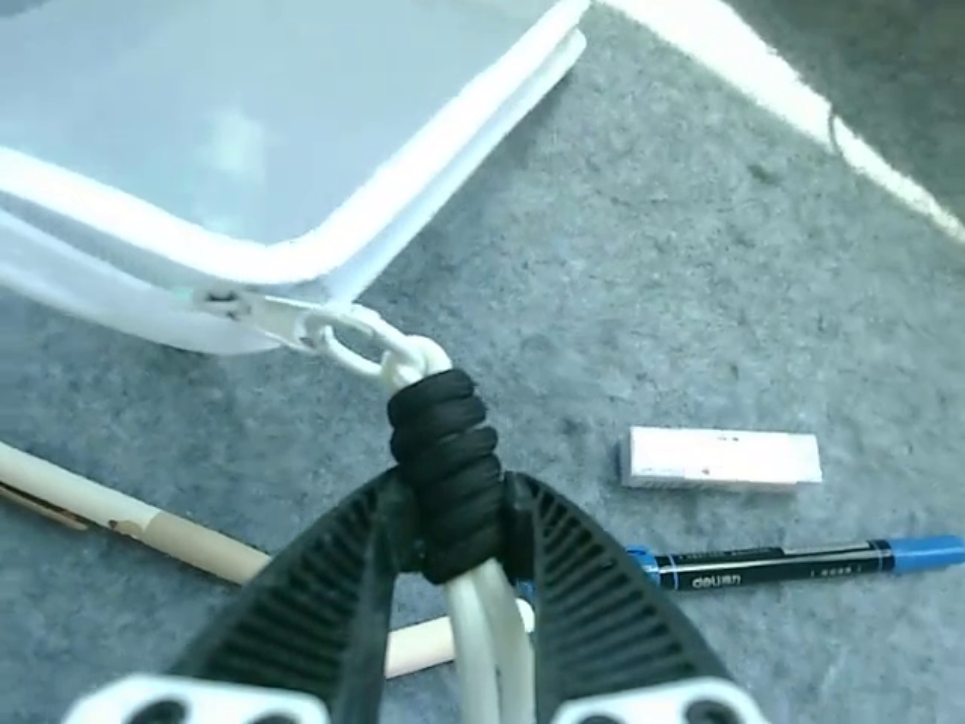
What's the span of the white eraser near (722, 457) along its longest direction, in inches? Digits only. 2.4
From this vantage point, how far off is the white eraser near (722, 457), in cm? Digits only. 21.1
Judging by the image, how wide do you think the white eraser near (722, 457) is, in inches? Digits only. 0.7
